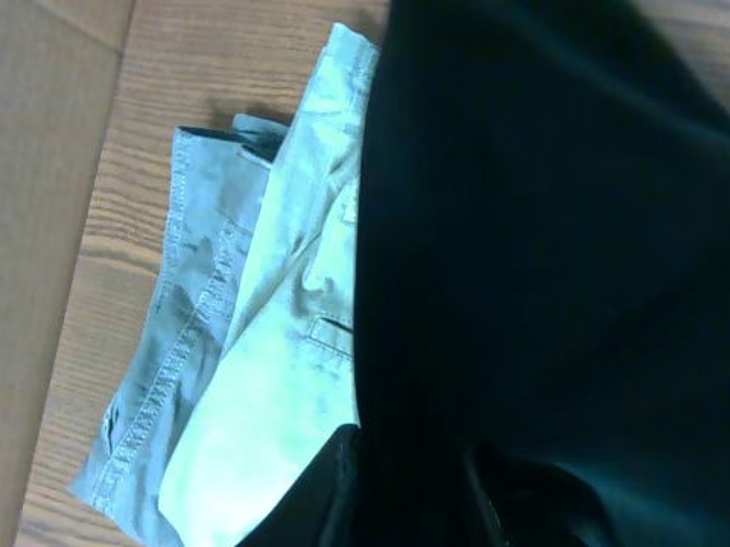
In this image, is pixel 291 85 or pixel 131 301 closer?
pixel 291 85

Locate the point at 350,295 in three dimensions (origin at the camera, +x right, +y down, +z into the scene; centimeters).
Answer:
(-0.7, 1.1, 25.2)

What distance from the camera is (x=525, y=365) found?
24.1 cm

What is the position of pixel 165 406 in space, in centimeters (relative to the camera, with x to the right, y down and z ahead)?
(-11.1, 7.5, 28.7)

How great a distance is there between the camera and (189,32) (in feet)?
1.089

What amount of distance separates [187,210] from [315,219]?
86 mm

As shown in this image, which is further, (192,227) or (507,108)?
(192,227)

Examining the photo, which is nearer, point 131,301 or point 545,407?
point 545,407

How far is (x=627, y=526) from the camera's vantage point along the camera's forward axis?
0.729 feet

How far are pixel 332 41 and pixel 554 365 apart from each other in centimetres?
20.1

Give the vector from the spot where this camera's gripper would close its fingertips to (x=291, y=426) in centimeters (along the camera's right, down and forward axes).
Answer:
(-4.4, 4.1, 15.2)

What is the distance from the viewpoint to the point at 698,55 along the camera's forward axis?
0.805ft

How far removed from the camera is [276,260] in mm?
264

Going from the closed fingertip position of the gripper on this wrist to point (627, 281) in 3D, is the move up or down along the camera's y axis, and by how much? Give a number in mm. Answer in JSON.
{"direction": "up", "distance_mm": 30}

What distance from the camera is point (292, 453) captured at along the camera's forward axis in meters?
0.247

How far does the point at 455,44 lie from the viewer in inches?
10.48

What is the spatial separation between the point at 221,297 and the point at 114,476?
11.6cm

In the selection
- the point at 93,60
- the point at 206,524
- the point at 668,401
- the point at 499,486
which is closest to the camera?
the point at 499,486

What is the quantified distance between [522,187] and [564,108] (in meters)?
0.047

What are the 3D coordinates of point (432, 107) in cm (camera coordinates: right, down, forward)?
(3.7, -8.9, 26.2)

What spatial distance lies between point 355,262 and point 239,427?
0.099m

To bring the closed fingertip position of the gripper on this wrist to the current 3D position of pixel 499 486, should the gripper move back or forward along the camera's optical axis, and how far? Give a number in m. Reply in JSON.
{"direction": "back", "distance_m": 0.029}

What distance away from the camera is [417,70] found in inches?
10.45

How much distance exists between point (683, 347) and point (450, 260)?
0.394ft

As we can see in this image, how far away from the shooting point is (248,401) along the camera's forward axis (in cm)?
24.5

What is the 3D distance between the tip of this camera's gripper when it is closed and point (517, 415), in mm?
161

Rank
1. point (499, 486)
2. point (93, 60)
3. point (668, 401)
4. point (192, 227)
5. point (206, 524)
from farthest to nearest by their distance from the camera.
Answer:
1. point (93, 60)
2. point (192, 227)
3. point (206, 524)
4. point (668, 401)
5. point (499, 486)
